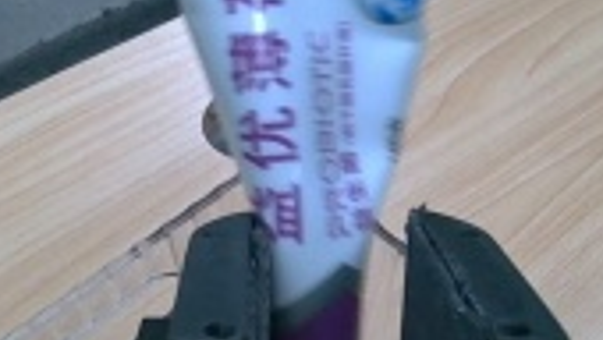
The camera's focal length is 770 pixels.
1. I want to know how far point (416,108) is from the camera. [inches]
Close to 12.8 in.
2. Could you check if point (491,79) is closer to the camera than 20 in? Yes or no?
yes
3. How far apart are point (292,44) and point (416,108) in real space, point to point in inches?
About 9.6 in.
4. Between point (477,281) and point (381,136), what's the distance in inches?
Roughly 0.8 in in a straight line.
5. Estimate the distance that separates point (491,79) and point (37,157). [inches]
Roughly 7.6 in in a straight line.
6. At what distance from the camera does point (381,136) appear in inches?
It's roughly 3.5 in from the lens.
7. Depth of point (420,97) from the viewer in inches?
The depth is 12.9 in.
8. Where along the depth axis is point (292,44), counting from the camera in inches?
Depth: 3.4 in.
